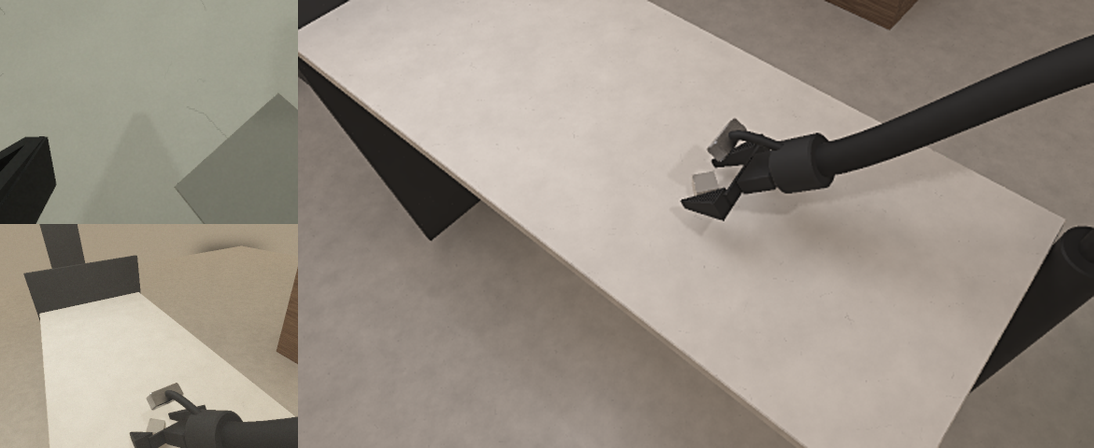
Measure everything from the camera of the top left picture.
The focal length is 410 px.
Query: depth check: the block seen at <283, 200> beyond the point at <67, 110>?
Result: Nope.
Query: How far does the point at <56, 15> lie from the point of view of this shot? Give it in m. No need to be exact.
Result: It's about 0.19 m away.
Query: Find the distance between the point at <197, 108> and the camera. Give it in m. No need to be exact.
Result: That's 0.15 m.
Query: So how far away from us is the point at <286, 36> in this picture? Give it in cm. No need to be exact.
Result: Its depth is about 15 cm.
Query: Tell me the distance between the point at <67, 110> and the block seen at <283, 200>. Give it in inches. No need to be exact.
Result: 4 in or so.
